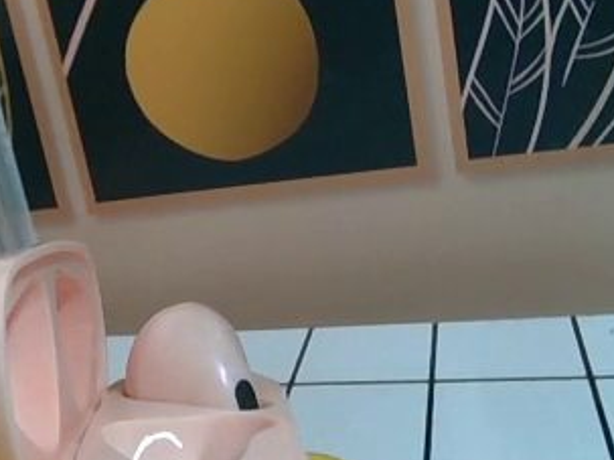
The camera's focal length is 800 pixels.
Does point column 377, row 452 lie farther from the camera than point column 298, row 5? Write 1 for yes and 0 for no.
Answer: 0
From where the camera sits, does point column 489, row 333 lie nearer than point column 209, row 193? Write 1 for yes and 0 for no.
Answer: 1
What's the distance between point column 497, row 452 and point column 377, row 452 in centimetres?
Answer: 6.9 centimeters
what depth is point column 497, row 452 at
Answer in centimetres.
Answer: 49.5 centimeters
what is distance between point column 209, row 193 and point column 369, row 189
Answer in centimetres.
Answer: 14.7 centimeters
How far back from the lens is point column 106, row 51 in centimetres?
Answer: 71.8 centimeters
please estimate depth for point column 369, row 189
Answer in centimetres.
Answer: 71.9 centimeters
